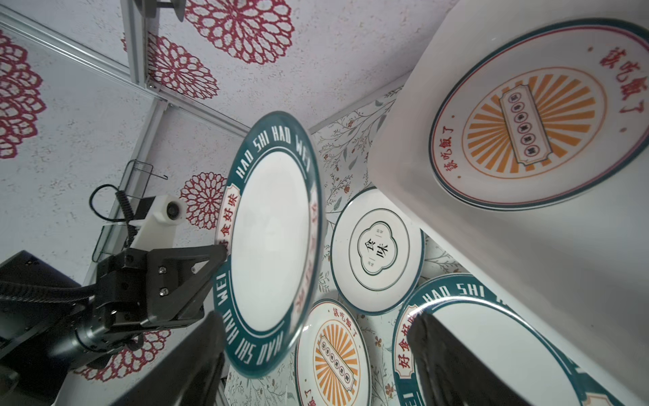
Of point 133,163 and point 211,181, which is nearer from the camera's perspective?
point 133,163

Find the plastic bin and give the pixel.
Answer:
(491,263)

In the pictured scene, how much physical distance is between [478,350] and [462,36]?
0.34 m

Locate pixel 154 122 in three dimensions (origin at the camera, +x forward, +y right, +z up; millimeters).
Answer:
(635, -470, 199)

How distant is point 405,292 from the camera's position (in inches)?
11.83

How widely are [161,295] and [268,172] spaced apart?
141 mm

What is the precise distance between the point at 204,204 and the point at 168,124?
0.24m

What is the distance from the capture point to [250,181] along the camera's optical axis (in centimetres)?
23.0

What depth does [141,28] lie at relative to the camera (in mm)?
428

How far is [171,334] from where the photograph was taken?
0.65 m

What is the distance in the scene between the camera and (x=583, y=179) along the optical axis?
18.7cm

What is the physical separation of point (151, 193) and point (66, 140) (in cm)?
20.2

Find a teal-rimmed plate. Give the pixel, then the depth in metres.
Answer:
(272, 246), 0.200 metres

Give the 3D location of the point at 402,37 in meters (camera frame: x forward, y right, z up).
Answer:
(0.384, 0.137, 0.256)

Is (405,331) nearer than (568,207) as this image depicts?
No

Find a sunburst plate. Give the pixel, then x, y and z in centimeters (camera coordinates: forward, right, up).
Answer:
[534, 120], at (22.9, 21.5, 7.4)

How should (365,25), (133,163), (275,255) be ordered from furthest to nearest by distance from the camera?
1. (133,163)
2. (365,25)
3. (275,255)

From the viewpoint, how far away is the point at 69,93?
551 millimetres

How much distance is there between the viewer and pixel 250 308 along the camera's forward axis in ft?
0.65

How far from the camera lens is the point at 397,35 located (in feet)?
1.26
